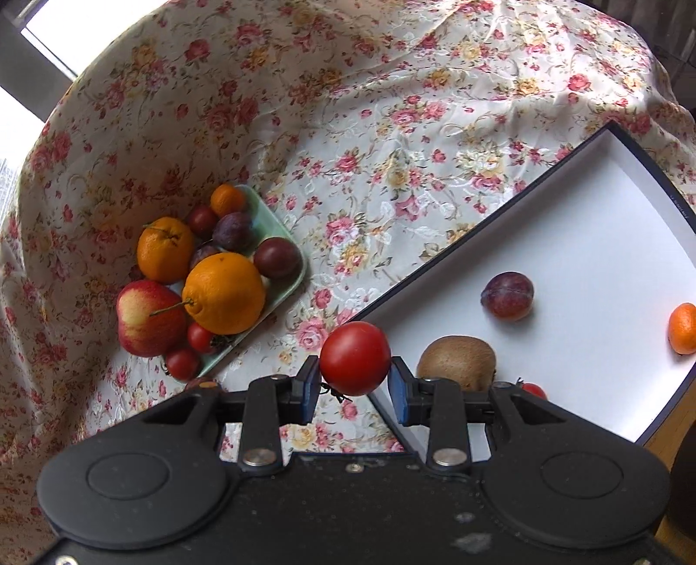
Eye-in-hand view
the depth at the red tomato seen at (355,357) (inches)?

Looks like 4.8 in.

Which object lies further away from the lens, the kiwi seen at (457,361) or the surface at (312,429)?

That's the surface at (312,429).

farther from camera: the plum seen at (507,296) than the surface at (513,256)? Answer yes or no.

no

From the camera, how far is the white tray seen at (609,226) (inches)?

It's about 8.7 in away.

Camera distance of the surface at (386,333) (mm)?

I'd estimate 245 mm.

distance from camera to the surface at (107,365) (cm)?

Looks like 32.0 cm.

